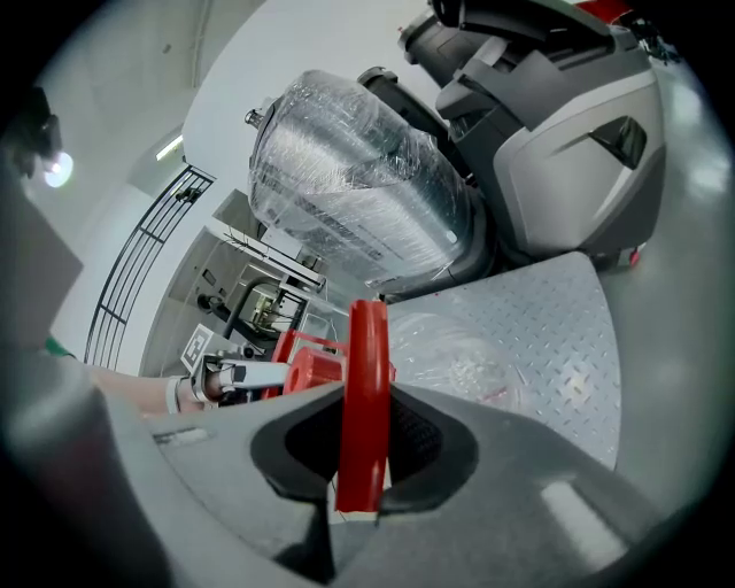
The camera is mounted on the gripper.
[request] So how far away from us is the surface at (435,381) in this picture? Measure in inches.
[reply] Approximately 21.3 in.
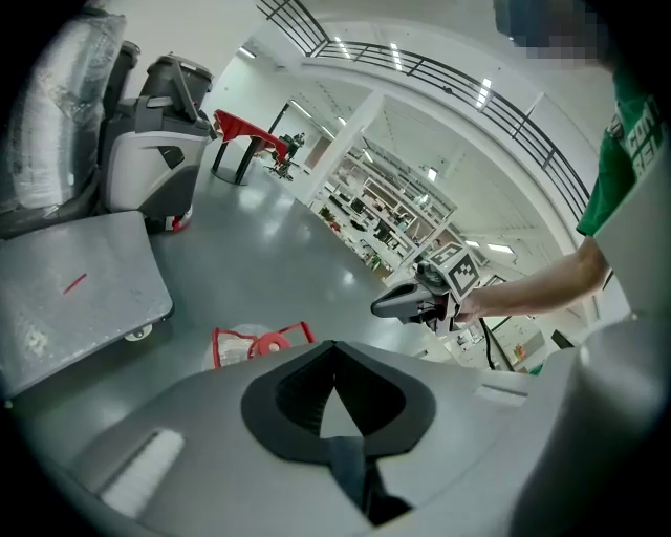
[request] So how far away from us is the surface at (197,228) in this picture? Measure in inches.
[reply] Approximately 36.1 in.
